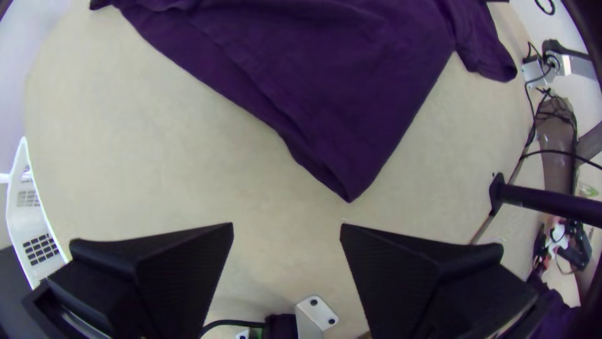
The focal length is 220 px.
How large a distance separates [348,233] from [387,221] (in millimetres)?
126

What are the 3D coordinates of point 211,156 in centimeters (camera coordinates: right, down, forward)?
(-6.8, -1.6, 18.9)

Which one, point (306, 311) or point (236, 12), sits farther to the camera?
point (306, 311)

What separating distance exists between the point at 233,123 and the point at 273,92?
4.5cm

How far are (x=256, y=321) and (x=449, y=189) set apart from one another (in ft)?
0.885

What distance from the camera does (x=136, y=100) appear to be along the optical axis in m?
0.181

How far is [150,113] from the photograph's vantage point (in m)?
0.183

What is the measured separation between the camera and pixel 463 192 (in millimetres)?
203

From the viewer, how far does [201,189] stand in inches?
7.50

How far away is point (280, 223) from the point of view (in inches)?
7.70

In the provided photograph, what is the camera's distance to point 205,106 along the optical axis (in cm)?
18.5

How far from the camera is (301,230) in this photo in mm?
197

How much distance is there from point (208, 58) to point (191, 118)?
0.202 feet

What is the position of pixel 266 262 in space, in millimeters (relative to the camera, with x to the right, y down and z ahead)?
(-19, 86, 198)

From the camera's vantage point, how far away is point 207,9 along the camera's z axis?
167mm

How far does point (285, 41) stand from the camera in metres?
0.178

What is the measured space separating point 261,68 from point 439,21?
256 millimetres

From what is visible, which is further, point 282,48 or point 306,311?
point 306,311

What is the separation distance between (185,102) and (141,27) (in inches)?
5.19

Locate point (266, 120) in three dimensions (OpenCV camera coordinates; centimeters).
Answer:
(-1.7, -4.6, 18.6)
